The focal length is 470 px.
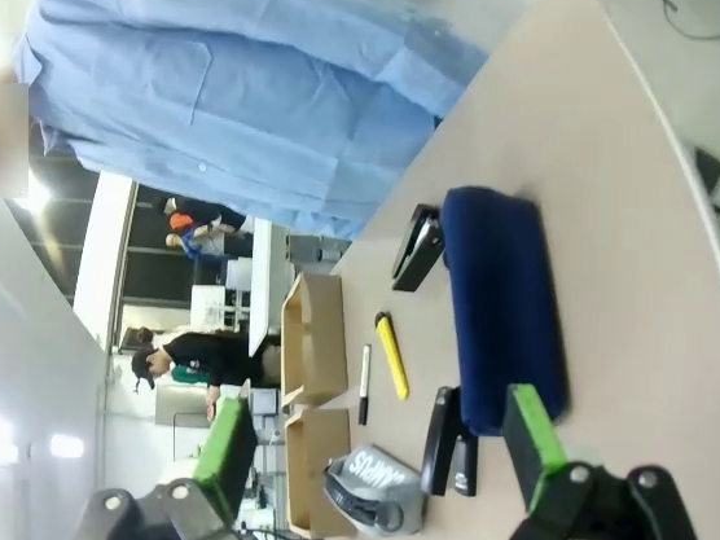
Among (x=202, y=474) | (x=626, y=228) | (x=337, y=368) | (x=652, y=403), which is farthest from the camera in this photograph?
(x=337, y=368)

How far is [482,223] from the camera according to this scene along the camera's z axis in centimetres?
37.3

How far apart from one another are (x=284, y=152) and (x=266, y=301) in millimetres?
1585

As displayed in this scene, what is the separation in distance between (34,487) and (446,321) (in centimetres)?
371.8

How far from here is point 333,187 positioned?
740mm

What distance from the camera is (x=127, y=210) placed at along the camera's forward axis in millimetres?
5008

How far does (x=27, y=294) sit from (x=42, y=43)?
3.08 metres

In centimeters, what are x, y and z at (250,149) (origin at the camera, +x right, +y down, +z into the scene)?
(-16.6, -18.3, 67.8)

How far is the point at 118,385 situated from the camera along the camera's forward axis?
470.2 centimetres

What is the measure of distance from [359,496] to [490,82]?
0.51m

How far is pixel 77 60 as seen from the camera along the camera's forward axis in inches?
21.51

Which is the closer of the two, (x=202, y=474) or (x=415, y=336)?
(x=202, y=474)

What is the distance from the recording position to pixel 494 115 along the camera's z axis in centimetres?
46.6

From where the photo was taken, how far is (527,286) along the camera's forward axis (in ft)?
1.19

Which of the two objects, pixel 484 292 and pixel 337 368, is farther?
pixel 337 368

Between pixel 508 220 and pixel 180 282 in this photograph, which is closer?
pixel 508 220

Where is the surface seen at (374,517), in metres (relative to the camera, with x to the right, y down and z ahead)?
(0.019, 0.297, 0.505)

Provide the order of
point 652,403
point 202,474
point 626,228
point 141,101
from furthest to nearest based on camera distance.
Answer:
point 141,101, point 626,228, point 652,403, point 202,474

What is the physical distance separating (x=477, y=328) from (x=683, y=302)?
15.4 cm

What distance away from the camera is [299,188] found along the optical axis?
0.74 meters

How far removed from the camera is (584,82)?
339 millimetres

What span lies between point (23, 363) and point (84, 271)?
213.3 centimetres

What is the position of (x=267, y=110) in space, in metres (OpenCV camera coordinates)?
(-0.132, -0.229, 0.633)
